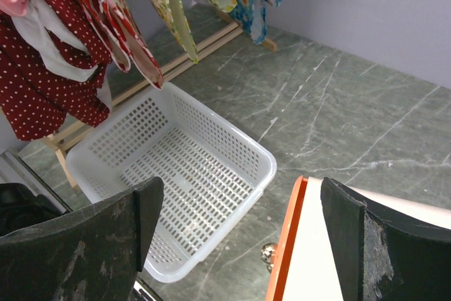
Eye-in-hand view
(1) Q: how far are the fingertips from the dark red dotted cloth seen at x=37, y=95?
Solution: roughly 447 mm
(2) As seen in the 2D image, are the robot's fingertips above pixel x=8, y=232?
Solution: yes
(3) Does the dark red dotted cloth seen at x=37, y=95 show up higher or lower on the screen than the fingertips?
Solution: higher
